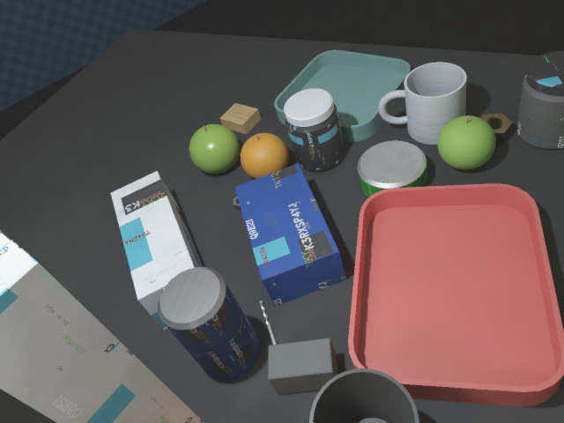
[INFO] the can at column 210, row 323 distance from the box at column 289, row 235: 157 mm
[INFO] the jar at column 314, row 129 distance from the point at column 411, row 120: 139 mm
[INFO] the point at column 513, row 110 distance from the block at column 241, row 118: 395 mm
